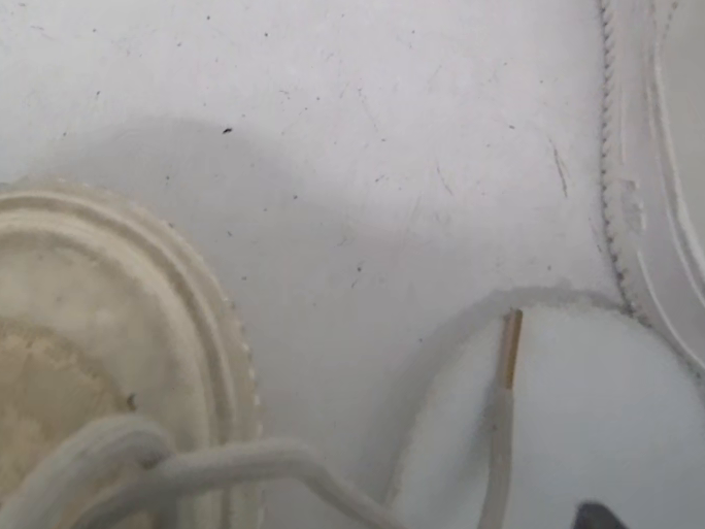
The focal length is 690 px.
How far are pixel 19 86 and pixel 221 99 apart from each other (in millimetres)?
65

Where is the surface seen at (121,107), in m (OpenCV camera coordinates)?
(-0.072, -0.046, 0.206)

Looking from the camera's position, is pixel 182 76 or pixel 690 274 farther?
pixel 182 76

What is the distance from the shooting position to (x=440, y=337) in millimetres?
194

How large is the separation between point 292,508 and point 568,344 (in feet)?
0.263

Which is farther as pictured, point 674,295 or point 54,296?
point 674,295

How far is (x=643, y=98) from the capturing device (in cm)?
18.3

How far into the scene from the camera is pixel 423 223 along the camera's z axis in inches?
7.95

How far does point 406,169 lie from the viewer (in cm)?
20.6

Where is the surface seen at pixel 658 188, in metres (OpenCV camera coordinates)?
(0.075, -0.019, 0.177)

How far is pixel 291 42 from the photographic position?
0.706 ft

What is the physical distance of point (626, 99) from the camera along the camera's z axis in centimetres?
19.4

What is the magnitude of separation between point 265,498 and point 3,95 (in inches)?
5.38

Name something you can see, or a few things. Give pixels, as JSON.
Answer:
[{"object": "shoelace", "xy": [299, 462]}]

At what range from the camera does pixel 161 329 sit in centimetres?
13.6

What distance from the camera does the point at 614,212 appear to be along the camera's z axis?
0.653 ft

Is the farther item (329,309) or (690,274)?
(329,309)

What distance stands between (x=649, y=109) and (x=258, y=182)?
107mm
